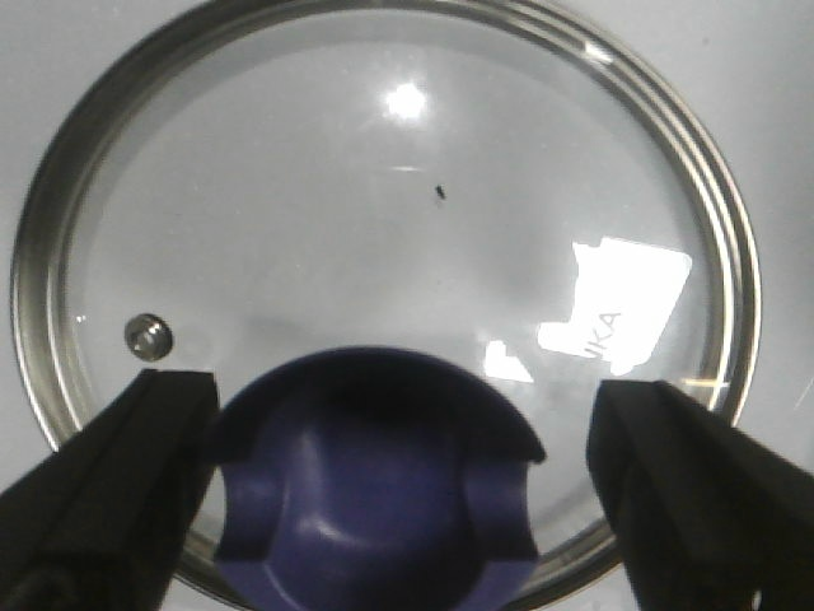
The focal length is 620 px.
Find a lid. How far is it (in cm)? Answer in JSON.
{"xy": [464, 183], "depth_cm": 14.1}
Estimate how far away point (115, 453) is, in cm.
8.3
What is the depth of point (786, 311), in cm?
15.2
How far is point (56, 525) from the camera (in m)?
0.071
